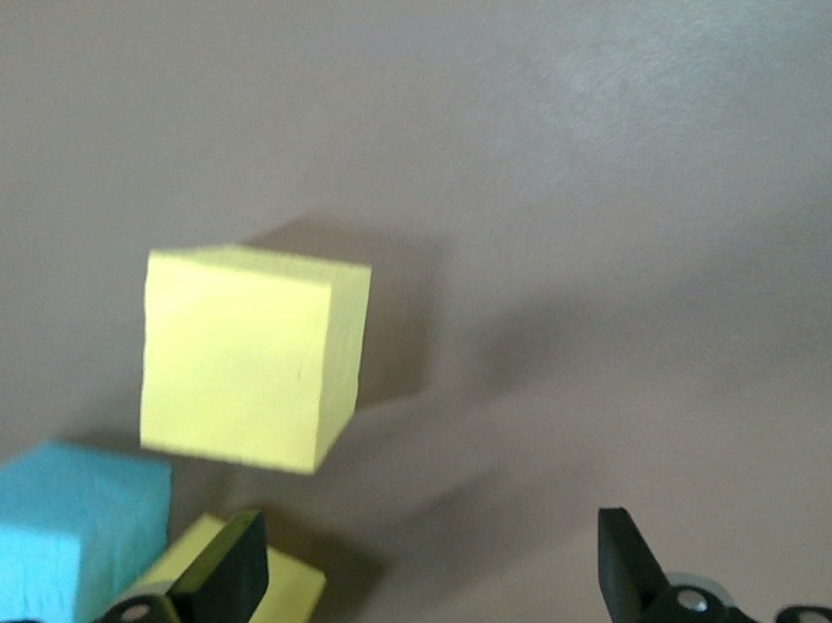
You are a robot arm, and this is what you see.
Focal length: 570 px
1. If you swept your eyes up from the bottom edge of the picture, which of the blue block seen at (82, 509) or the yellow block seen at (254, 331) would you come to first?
the blue block
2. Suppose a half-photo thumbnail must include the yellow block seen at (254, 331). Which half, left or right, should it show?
left
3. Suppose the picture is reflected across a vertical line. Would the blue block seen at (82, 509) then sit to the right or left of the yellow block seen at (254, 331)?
right
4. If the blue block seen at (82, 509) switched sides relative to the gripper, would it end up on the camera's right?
yes
